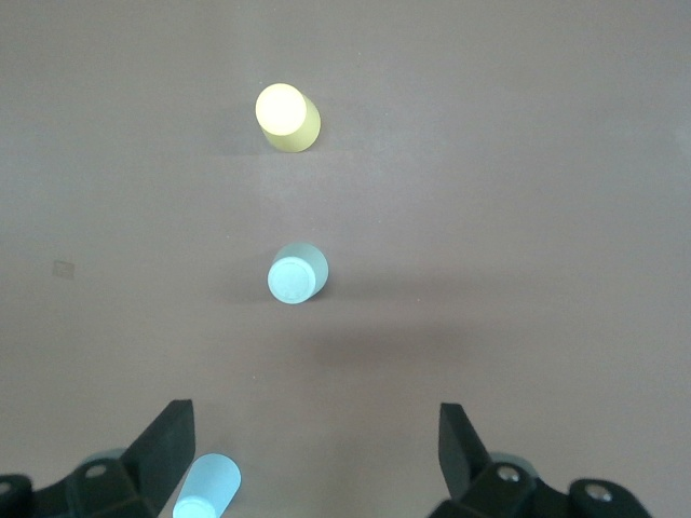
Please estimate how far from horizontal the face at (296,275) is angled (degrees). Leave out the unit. 4
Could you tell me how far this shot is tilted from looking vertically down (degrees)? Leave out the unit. 7
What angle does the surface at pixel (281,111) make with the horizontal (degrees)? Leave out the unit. 6
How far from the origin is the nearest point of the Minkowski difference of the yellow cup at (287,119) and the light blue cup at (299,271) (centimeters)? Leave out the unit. 11.4
